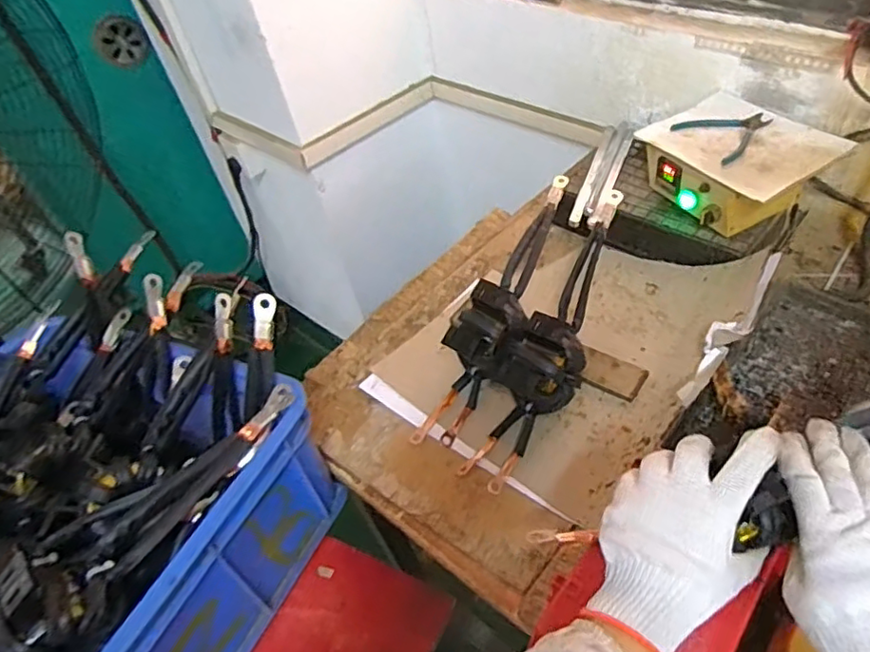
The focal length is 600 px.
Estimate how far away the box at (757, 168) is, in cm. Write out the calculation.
Opposite edges: (681, 209), (840, 136)
Actual size ≈ 27.1 cm
Size in pixels = √((840 - 681)² + (209 - 136)²) = 175 px
Depth = focal length × actual size / size in pixels = 600 × 27.1 / 175 = 92.9 cm
